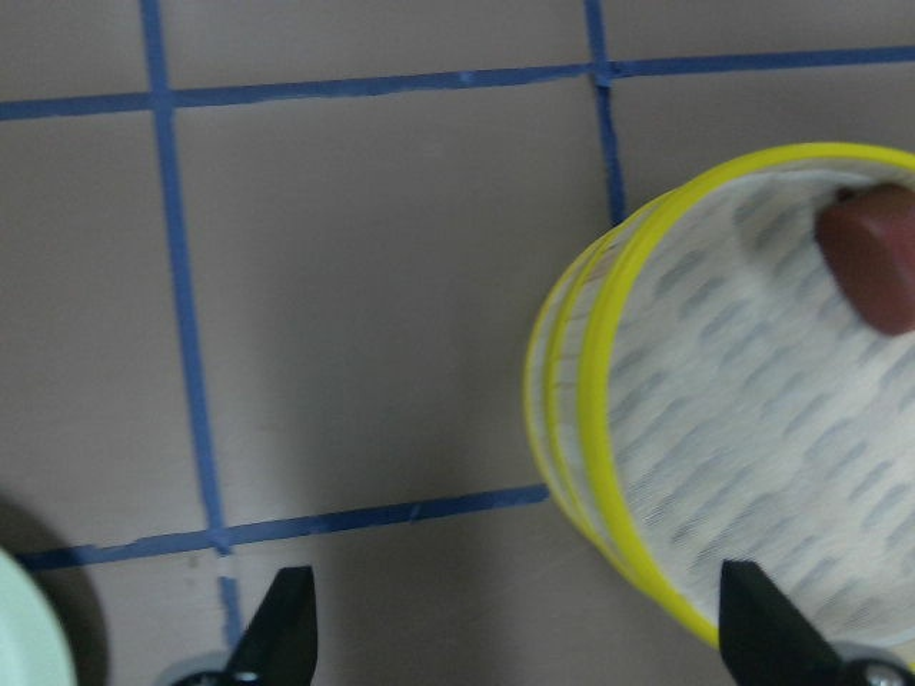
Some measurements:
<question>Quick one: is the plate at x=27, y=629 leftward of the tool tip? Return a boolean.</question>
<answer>True</answer>
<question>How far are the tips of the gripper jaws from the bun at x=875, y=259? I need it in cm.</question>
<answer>Approximately 27.8 centimeters.</answer>
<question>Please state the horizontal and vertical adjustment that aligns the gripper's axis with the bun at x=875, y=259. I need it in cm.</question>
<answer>Right: 19.4 centimeters and up: 8.1 centimeters.</answer>
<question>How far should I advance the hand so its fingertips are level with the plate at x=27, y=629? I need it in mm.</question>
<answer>Approximately 178 millimeters.</answer>
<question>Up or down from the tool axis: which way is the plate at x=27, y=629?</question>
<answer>Down.</answer>
